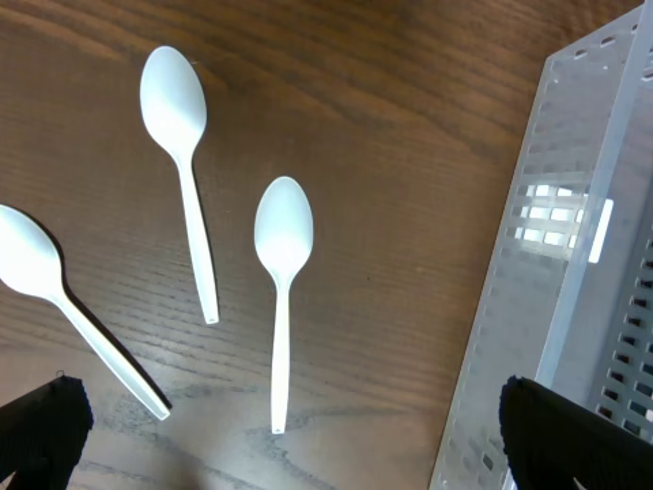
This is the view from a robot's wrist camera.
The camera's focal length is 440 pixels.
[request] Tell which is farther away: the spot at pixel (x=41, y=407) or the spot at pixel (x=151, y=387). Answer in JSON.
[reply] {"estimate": "spot at pixel (x=151, y=387)"}
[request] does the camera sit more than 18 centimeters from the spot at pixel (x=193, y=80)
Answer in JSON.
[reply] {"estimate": true}
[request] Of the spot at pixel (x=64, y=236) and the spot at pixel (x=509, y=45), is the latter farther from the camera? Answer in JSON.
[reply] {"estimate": true}
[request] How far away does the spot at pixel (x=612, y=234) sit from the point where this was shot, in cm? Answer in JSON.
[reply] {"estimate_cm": 32.9}
